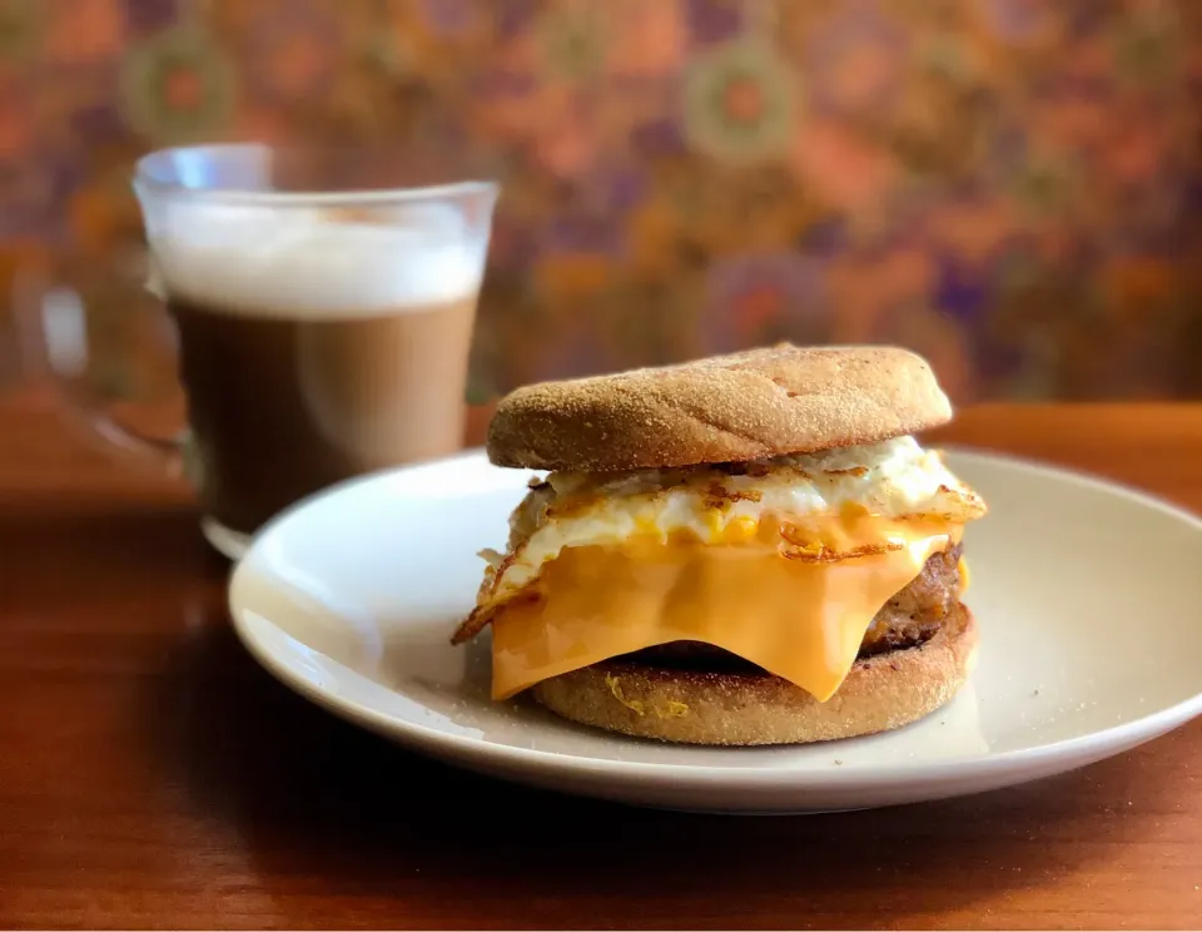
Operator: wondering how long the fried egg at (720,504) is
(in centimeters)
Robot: 9.3
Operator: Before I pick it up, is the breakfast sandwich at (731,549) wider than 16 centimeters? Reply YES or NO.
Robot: NO
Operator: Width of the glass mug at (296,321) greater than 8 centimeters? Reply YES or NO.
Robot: YES
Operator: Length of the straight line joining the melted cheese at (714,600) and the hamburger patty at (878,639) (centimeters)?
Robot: 3.5
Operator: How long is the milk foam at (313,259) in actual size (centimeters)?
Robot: 8.2
